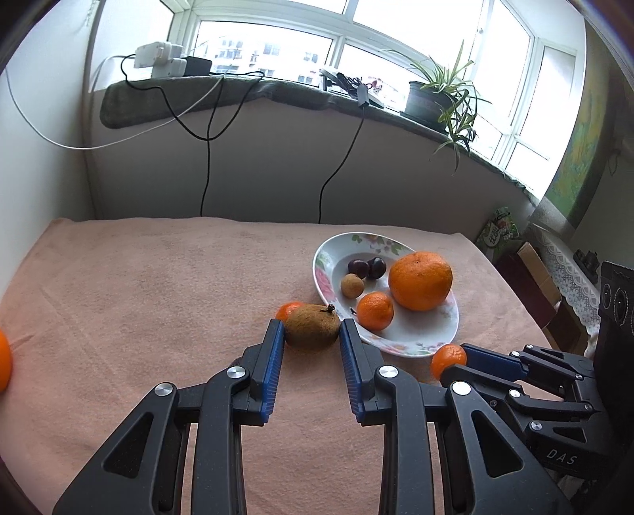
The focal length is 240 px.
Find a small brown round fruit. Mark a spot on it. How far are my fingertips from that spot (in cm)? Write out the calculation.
Where the fingertips would meet: pixel (311, 327), depth ≈ 13.1 cm
Small brown round fruit: pixel (311, 328), depth ≈ 11.4 cm
Forward = object depth − fingertip depth = 11.4 − 13.1 = -1.7 cm
Right of the fingertips ≈ 0.0 cm
Down from the fingertips ≈ -0.4 cm
Total distance = √(forward² + right² + down²) = √((-1.7)² + 0.0² + (-0.4)²) = 1.7 cm
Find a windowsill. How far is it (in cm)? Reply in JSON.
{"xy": [186, 88], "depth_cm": 28.3}
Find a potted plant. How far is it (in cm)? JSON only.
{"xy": [443, 102], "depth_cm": 42.8}
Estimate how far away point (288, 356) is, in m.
0.199
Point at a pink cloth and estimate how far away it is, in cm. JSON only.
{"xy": [109, 310], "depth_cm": 17.2}
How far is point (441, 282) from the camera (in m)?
0.229
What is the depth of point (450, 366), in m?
0.122
